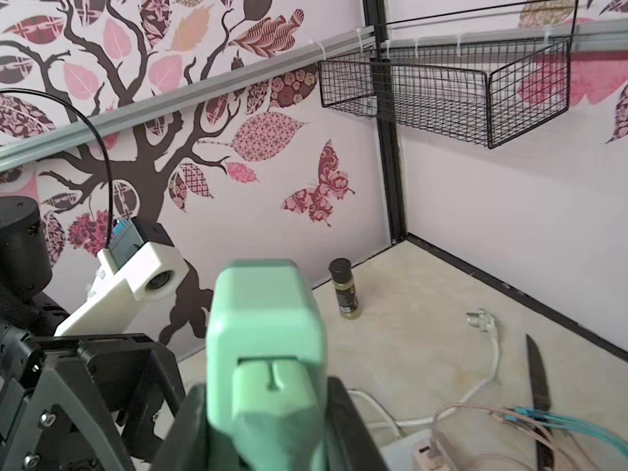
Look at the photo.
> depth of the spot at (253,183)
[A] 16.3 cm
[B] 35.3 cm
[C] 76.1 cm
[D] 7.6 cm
C
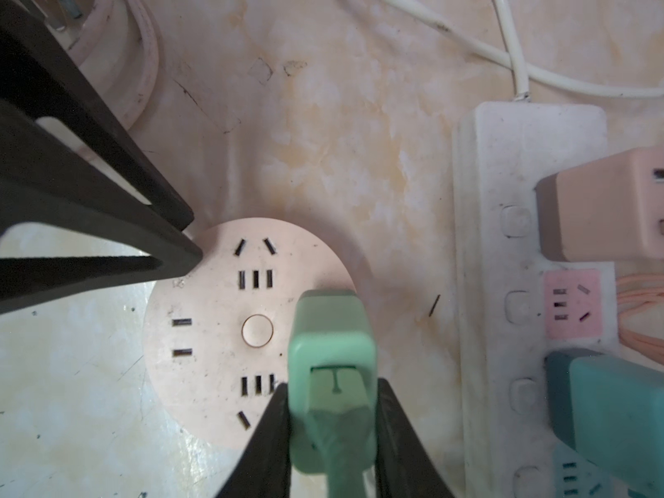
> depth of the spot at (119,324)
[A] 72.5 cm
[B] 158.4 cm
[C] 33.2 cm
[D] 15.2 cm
D
